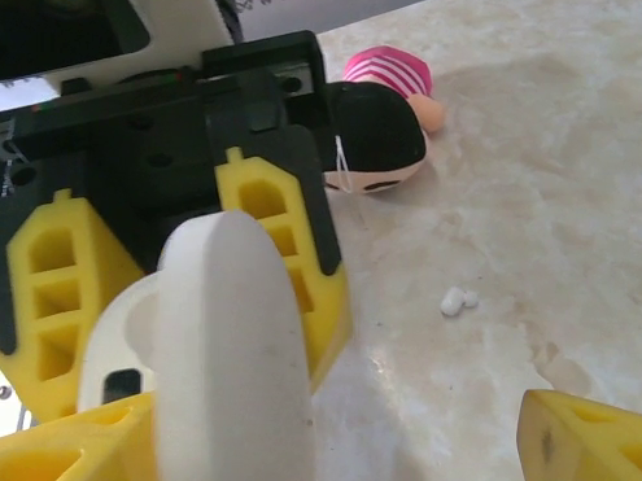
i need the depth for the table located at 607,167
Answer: 41.2 cm.
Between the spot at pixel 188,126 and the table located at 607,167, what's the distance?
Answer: 38.8 cm.
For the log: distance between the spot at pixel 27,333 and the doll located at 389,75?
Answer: 39.9 cm.
